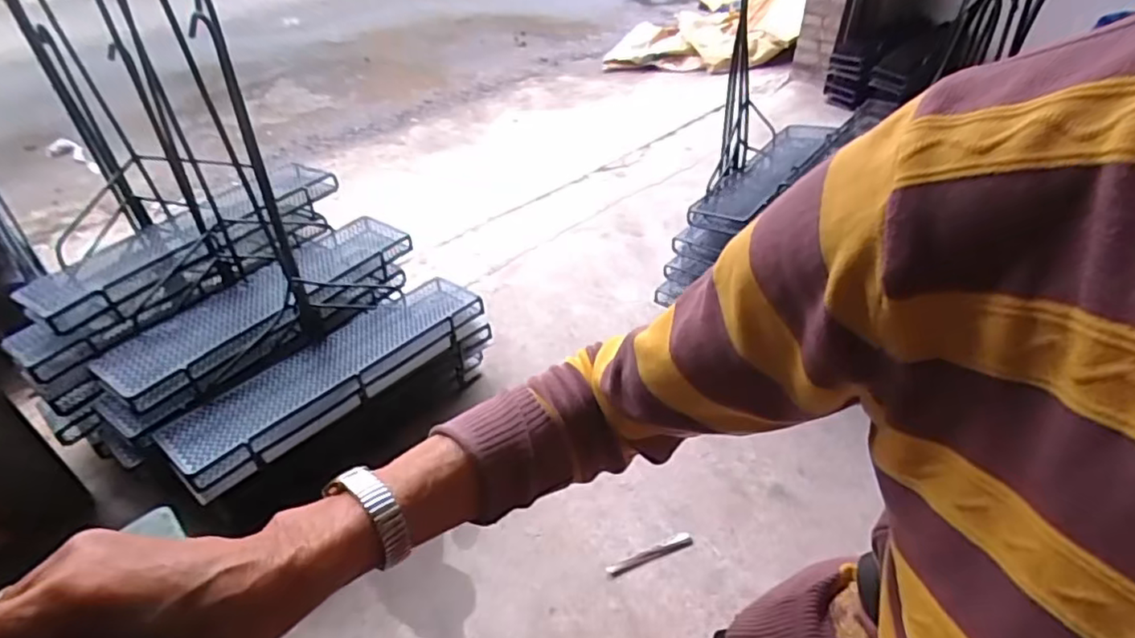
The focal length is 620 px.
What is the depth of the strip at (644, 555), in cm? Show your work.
Edge pixels: (606, 572), (691, 536)
Physical size: about 16.9 cm
Size in pixels = sqrt((691 - 606)^2 + (572 - 536)^2) = 92 px
Depth = focal length * physical size / size in pixels = 620 * 16.9 / 92 = 113.9 cm
